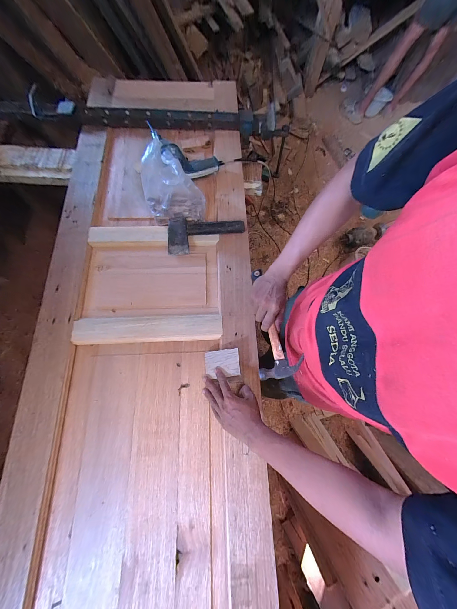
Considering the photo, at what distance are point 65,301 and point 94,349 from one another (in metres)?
0.174

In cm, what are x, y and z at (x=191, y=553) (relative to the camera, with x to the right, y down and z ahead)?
(-8.3, 55.4, 47.4)

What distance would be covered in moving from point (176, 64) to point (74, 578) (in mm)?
2302

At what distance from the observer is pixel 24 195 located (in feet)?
3.690

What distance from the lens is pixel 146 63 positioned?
1.593 meters

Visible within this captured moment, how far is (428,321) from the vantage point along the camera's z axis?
0.179 meters

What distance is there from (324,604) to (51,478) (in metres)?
1.048

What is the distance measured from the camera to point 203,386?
56.8 cm

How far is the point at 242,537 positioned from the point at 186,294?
23.51 inches

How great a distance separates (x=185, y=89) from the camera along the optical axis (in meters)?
0.967

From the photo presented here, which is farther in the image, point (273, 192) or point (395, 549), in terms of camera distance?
point (273, 192)

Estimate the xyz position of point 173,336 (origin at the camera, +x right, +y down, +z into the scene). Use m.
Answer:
(-0.155, 0.091, 0.599)

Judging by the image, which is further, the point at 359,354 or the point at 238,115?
the point at 238,115

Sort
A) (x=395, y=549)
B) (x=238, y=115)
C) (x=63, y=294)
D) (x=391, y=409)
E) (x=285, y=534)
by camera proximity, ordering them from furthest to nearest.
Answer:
1. (x=285, y=534)
2. (x=238, y=115)
3. (x=63, y=294)
4. (x=395, y=549)
5. (x=391, y=409)

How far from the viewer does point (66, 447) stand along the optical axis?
526 mm

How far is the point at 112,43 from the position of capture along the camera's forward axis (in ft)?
4.908

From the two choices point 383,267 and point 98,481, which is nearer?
point 383,267

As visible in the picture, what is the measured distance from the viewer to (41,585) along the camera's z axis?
0.459 metres

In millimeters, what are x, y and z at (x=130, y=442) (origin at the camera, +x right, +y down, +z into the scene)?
(-241, 340, 524)

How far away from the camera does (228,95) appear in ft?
3.291

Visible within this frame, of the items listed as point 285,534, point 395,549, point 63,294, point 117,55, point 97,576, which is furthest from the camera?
point 117,55

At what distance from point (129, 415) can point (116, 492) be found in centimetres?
16.5

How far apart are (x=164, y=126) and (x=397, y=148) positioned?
91.8 cm
